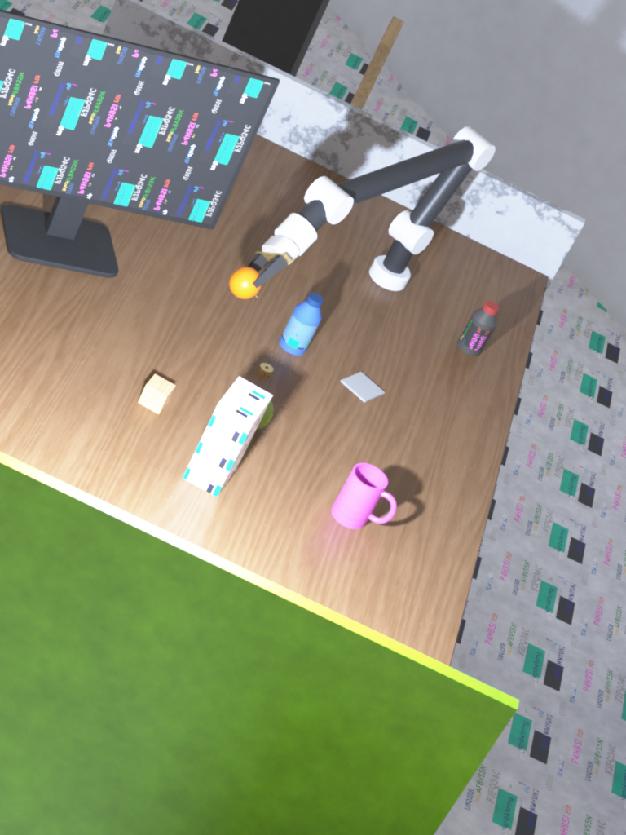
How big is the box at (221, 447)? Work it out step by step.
Physical span ≈ 19.9 cm
Endpoints: (201, 487), (253, 384)
Span in the image = √((253 - 201)² + (487 - 384)²) = 115 px
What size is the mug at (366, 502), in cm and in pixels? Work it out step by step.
Physical span ≈ 11.0 cm
Endpoints: (353, 528), (383, 473)
Span in the image = √((383 - 353)² + (528 - 473)²) = 63 px
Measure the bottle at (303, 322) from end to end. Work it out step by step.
Physical span ≈ 12.6 cm
Endpoints: (289, 351), (317, 294)
Span in the image = √((317 - 289)² + (351 - 294)²) = 64 px
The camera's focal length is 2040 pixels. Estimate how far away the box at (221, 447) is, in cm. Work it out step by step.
Distance from the camera = focal length · physical span / span in the image = 2040 · 19.9 / 115 = 353.0 cm
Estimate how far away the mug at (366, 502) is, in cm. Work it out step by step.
Distance from the camera = focal length · physical span / span in the image = 2040 · 11.0 / 63 = 356.2 cm
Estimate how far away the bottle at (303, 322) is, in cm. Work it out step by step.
Distance from the camera = focal length · physical span / span in the image = 2040 · 12.6 / 64 = 401.6 cm
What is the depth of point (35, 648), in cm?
289.6
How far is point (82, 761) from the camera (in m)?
2.991
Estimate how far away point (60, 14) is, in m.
6.563
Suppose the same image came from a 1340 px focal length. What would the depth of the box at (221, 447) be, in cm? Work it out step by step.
Distance from the camera = focal length · physical span / span in the image = 1340 · 19.9 / 115 = 231.9 cm
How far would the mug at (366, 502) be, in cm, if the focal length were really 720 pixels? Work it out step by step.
Distance from the camera = focal length · physical span / span in the image = 720 · 11.0 / 63 = 125.7 cm
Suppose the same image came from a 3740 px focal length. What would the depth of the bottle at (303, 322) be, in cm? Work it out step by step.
Distance from the camera = focal length · physical span / span in the image = 3740 · 12.6 / 64 = 736.3 cm
